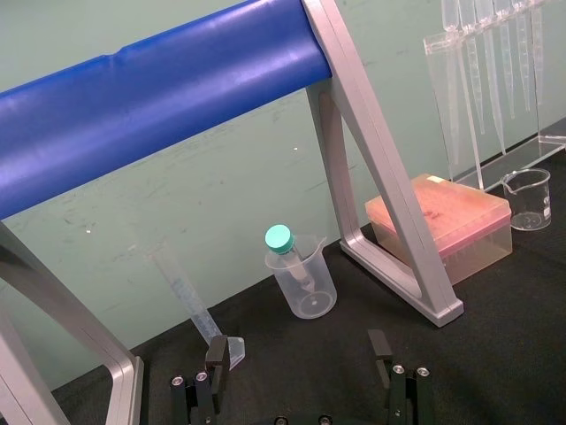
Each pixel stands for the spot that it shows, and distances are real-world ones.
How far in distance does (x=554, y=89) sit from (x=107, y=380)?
1.034 meters

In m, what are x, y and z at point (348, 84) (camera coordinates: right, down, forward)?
(0.044, -0.090, 0.246)

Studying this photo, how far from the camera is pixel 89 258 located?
65.2 cm

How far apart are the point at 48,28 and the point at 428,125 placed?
2.293 feet

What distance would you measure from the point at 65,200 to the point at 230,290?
349 mm

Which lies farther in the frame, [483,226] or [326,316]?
[326,316]

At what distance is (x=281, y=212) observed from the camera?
0.705m

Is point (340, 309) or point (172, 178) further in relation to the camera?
point (172, 178)

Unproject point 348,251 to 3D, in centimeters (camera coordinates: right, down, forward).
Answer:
(6.9, 4.3, 39.4)

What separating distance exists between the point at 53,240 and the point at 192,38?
54.9 cm

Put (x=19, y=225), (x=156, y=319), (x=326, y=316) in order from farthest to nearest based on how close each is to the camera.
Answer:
(x=156, y=319) → (x=19, y=225) → (x=326, y=316)

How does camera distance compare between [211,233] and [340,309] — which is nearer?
[340,309]

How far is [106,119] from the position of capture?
238mm

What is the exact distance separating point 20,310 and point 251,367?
558 mm

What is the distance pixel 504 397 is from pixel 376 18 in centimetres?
62.8

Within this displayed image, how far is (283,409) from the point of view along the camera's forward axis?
0.268 m

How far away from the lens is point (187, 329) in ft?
1.386

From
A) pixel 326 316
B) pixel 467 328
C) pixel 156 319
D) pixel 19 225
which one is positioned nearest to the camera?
pixel 467 328

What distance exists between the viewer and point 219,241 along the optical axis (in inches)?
27.33

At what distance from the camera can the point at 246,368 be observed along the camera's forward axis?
31.9 cm

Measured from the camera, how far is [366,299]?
33.6 cm

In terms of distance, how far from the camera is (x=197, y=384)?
0.478ft

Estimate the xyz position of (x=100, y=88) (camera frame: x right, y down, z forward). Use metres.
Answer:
(-0.126, -0.084, 0.236)
